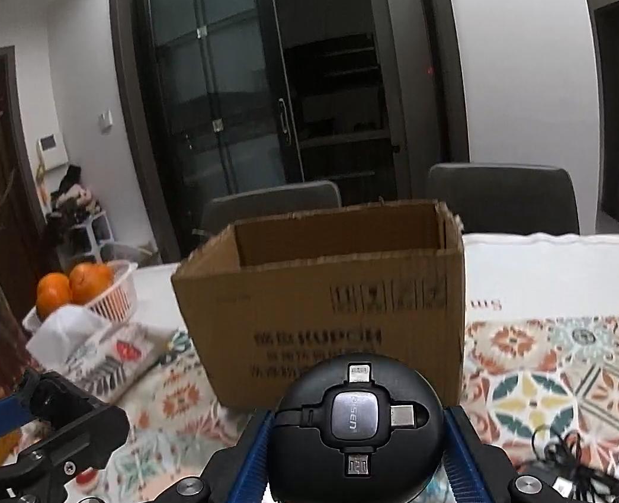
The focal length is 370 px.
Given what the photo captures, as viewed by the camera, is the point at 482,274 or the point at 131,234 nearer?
the point at 482,274

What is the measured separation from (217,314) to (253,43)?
1565mm

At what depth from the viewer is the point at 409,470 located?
0.248 feet

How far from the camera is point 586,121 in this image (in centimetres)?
110.9

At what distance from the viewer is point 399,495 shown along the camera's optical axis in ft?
0.242

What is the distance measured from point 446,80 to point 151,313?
1.275 m

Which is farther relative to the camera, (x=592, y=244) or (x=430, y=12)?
(x=430, y=12)

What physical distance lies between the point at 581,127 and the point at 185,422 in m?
1.614

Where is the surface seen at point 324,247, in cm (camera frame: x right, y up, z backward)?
(1.6, 0.4, -38.8)

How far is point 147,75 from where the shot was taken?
1608 millimetres

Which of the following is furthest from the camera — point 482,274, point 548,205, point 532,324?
point 548,205

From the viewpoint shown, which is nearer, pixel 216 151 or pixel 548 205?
pixel 548 205

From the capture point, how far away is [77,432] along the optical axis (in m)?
0.100

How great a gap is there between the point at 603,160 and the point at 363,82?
278.0 cm

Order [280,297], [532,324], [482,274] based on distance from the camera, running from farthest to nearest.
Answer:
[482,274] → [532,324] → [280,297]

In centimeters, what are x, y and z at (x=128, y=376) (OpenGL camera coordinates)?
(-22.9, -14.1, -39.3)

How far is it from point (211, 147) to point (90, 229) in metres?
0.768

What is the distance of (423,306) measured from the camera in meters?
0.230

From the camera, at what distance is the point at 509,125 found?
122.7 centimetres

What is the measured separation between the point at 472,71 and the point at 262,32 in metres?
0.897

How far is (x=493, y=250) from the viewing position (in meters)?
0.567

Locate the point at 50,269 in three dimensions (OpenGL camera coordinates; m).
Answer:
(-1.477, -0.020, -1.693)

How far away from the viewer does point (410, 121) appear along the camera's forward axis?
5.050ft
